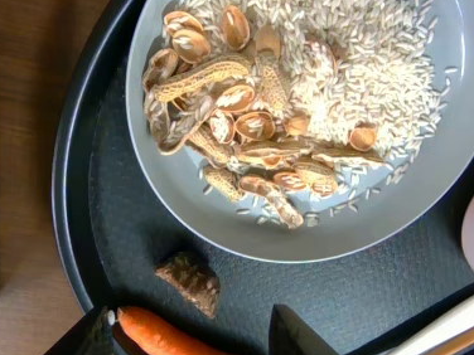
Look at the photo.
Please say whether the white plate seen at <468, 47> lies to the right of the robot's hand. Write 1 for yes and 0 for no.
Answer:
1
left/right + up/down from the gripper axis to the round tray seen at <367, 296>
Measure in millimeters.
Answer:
right: 117 mm / down: 117 mm
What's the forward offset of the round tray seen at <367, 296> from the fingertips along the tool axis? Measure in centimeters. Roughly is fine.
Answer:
around 14 cm
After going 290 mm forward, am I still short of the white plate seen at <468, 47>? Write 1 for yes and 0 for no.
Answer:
0
